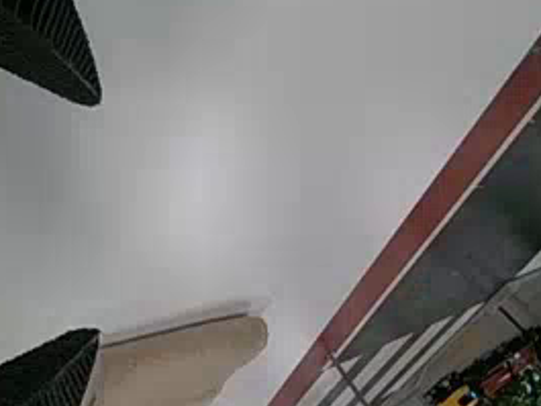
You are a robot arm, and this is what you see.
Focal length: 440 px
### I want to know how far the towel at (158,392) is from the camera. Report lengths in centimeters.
Roughly 48.2 centimeters.

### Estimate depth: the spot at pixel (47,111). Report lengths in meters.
Roughly 0.223 meters.

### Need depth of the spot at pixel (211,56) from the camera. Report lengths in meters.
Roughly 0.253 meters.

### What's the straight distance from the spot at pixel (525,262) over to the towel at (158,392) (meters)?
Roughly 6.104 meters.

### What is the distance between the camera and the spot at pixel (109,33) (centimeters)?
Roughly 21.5 centimeters.

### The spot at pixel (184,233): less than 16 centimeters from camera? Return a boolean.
False

